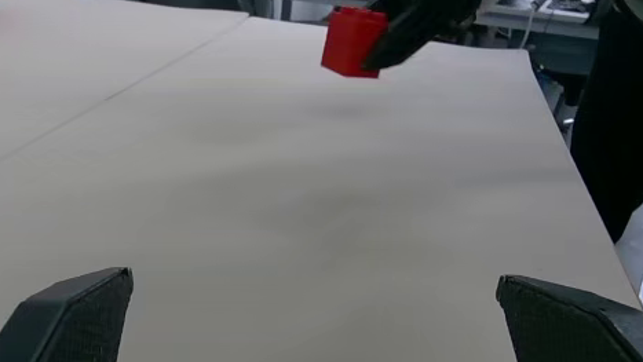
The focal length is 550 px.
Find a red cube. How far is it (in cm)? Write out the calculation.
Location: (353, 39)
Endpoints: (348, 76), (360, 8)
Apparent span = √((360 − 348)² + (76 − 8)²) = 69 px
Real span ≈ 4.3 cm
Distance from the camera = focal length × real span / apparent span = 550 × 4.3 / 69 = 34.3 cm
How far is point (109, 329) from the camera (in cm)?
9.1
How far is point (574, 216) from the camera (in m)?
0.380
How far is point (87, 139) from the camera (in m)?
0.420
